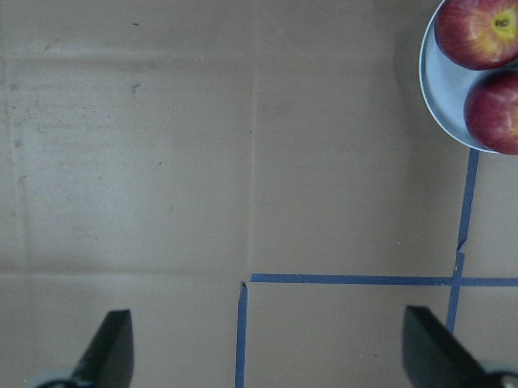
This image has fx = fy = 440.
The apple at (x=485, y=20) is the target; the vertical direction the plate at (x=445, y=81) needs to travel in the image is up.
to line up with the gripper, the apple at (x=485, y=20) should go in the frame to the left.
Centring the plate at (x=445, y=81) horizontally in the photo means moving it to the left.
